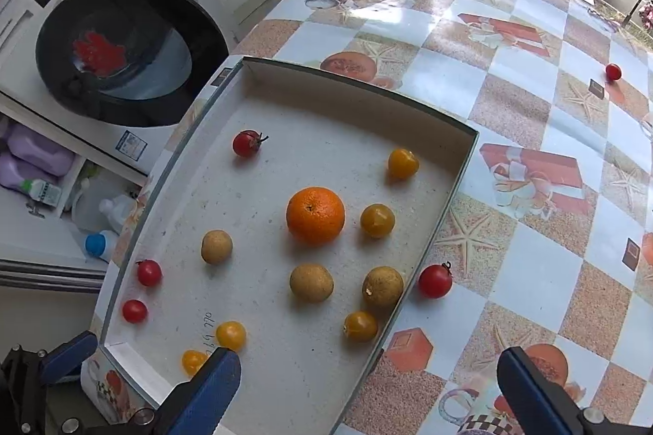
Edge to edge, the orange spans 0.038 m.
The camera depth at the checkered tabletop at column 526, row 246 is 0.208 m.
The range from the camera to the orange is 0.186 m.
